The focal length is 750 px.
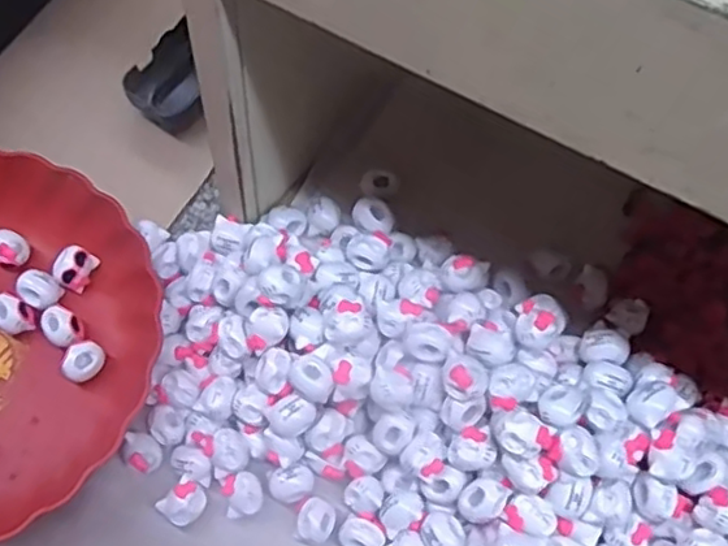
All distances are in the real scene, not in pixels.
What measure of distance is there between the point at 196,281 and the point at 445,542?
0.204 meters

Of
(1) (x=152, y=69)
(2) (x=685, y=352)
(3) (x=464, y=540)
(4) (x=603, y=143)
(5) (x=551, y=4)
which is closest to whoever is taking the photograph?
(5) (x=551, y=4)

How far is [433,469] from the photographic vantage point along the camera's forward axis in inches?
15.31

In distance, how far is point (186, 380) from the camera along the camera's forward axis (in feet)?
1.360

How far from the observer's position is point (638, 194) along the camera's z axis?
1.647 ft

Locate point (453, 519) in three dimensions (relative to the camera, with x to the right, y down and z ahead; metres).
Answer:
(0.046, 0.133, 0.389)

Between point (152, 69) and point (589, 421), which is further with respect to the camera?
point (152, 69)

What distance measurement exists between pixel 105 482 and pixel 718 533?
0.324 m

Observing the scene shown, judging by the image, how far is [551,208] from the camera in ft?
1.695

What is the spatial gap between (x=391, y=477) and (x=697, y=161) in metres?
0.232

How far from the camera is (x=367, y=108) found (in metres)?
0.525

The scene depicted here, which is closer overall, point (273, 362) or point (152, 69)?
point (273, 362)

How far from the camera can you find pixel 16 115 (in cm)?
53.2

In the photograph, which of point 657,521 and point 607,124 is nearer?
point 607,124

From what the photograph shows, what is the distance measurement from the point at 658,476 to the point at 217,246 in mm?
277

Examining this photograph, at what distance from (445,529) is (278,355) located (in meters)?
0.127

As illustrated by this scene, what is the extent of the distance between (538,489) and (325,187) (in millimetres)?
237

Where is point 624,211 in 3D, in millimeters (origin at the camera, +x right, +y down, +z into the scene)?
(162, -34, 502)

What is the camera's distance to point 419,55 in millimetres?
280

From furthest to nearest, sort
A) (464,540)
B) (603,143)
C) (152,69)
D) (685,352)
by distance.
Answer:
(152,69) > (685,352) > (464,540) > (603,143)

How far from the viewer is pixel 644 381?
1.326ft

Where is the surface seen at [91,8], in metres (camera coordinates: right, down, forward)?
(-0.198, -0.185, 0.551)

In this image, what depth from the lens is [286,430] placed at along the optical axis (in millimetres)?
391
